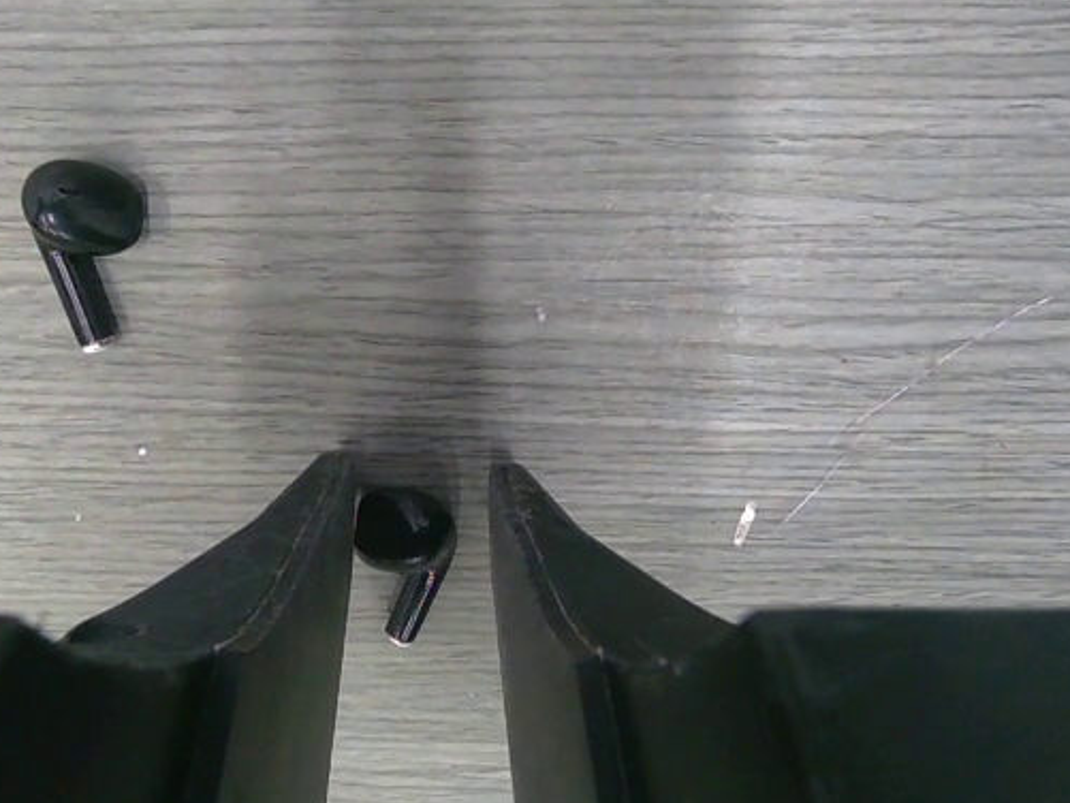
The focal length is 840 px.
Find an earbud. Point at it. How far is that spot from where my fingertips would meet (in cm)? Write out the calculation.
Where the fingertips would meet: at (416, 484), depth ≈ 14.9 cm
Earbud: at (84, 212), depth ≈ 13.1 cm
Forward = object depth - fingertip depth = 13.1 - 14.9 = -1.8 cm
Right of the fingertips ≈ -5.2 cm
Down from the fingertips ≈ -4.5 cm
Distance = √(forward² + right² + down²) = √((-1.8)² + (-5.2)² + (-4.5)²) = 7.1 cm
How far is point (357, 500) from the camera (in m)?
0.152
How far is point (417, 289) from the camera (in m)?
0.144
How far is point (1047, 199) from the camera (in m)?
0.137
